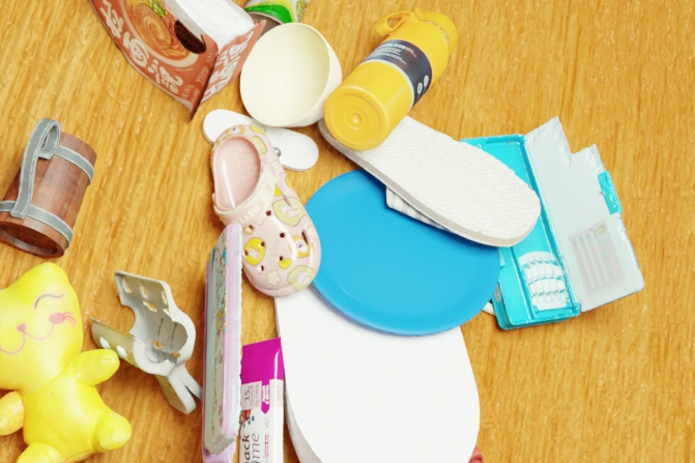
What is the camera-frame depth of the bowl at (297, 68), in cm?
107.4
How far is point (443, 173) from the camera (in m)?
1.04
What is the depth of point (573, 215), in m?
1.05
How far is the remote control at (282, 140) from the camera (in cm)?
108.0
